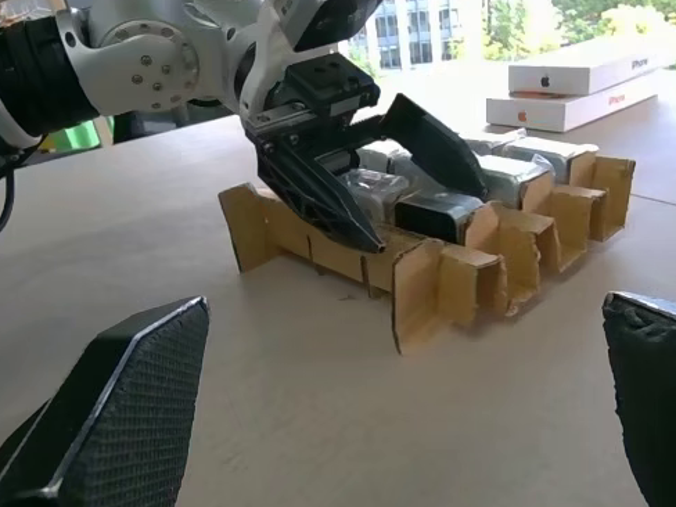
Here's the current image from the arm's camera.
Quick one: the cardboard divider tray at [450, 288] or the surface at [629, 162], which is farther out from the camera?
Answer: The surface at [629, 162]
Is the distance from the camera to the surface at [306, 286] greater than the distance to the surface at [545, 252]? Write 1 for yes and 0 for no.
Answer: 1
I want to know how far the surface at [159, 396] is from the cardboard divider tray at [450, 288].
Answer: 17.5 centimeters
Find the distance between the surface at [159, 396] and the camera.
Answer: 7.8 centimeters
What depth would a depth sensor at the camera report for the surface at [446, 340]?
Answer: 24.2 centimeters
